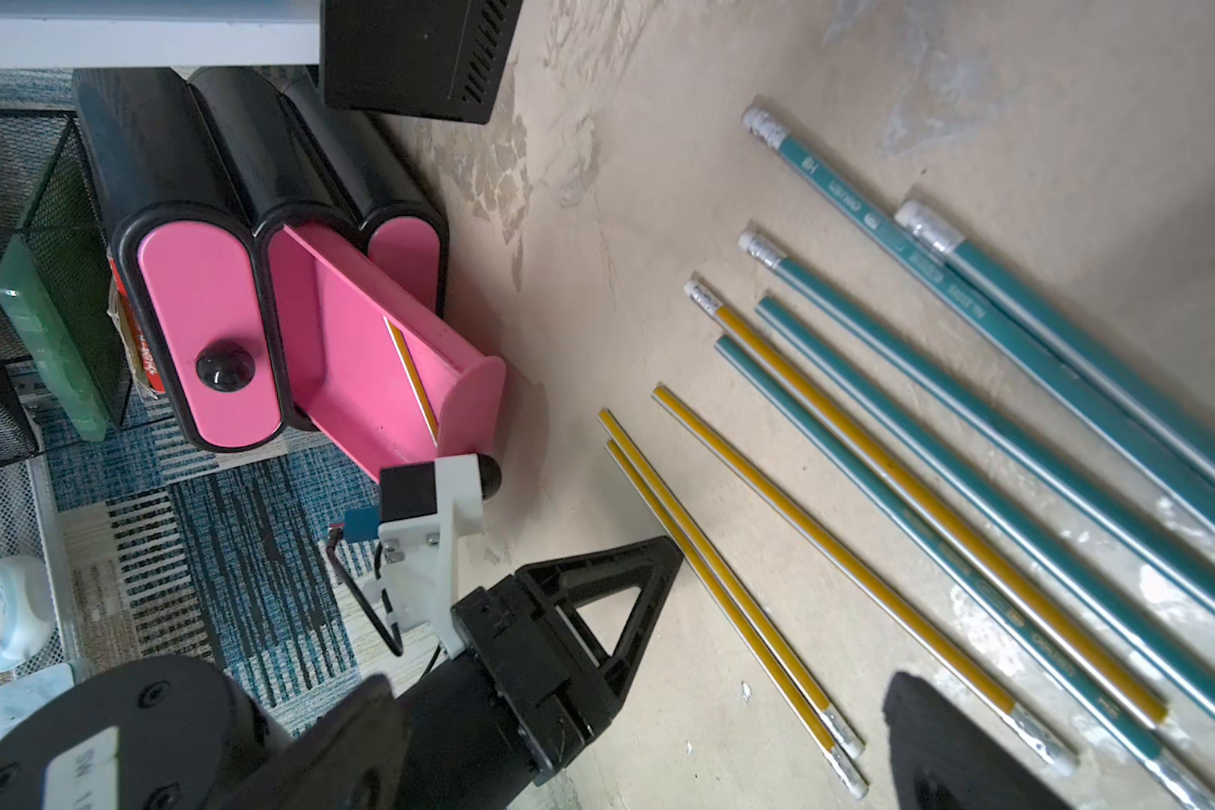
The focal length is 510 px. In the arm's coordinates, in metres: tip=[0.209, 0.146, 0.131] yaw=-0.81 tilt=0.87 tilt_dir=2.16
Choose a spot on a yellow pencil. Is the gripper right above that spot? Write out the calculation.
Yellow pencil: at (1106, 668)
Where the gripper would land: (912, 510)
Offset right in the image: about 0.054 m
Offset up in the image: about -0.023 m
Image right, in the arm's axes = (cos(yaw), sin(yaw)) = (cos(-0.81), sin(-0.81)) = (0.689, -0.724)
Image up, in the arm's axes = (-sin(yaw), cos(yaw)) = (0.724, 0.689)
Move = offset right * image right + offset up * image up = 0.054 * (0.689, -0.724) + (-0.023) * (0.724, 0.689) = (0.021, -0.055) m
Goal = tip + move = (0.209, 0.146) + (0.021, -0.055) = (0.230, 0.091) m
Distance to move = sqrt(0.021^2 + (-0.055)^2) = 0.059 m
Lined up (within 0.02 m)? 0.059 >= 0.02, so no
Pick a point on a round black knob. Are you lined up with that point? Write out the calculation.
Round black knob: at (224, 366)
Where the gripper would land: (912, 510)
Offset right in the image: about -0.368 m
Offset up in the image: about -0.001 m
Image right, in the arm's axes = (cos(yaw), sin(yaw)) = (cos(-0.81), sin(-0.81)) = (0.689, -0.724)
Image up, in the arm's axes = (-sin(yaw), cos(yaw)) = (0.724, 0.689)
Move = offset right * image right + offset up * image up = -0.368 * (0.689, -0.724) + (-0.001) * (0.724, 0.689) = (-0.254, 0.266) m
Goal = tip + move = (0.209, 0.146) + (-0.254, 0.266) = (-0.045, 0.412) m
Distance to move = sqrt((-0.254)^2 + 0.266^2) = 0.368 m
Lined up (within 0.02 m)? 0.368 >= 0.02, so no
